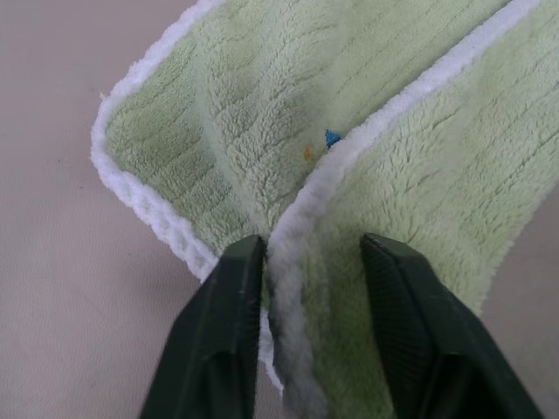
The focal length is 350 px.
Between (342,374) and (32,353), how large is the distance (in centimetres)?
10.3

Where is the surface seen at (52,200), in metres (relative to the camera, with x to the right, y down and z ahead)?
(-0.084, -0.004, 0.127)

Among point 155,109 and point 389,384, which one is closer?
point 389,384

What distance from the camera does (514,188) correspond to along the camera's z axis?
0.112m

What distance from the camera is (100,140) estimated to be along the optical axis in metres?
0.130

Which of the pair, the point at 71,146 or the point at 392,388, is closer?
the point at 392,388

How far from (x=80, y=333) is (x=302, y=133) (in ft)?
0.329

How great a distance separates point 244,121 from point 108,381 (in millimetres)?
97

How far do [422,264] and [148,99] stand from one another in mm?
110

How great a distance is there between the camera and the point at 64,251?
0.122 metres

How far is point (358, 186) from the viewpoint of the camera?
3.92 inches

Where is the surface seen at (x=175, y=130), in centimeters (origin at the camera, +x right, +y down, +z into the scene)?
(-3.7, -2.9, 12.2)

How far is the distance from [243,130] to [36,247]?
0.086m

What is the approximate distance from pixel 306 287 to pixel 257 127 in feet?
0.178

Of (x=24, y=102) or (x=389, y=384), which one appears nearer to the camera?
(x=389, y=384)

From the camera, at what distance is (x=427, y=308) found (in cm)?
6.5

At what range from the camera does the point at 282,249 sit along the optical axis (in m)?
0.089

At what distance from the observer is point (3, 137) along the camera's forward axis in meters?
0.133

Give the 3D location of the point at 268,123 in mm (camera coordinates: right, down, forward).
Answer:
(-3, -28, 110)

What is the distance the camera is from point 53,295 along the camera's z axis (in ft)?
0.389

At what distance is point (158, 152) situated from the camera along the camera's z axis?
0.402 feet
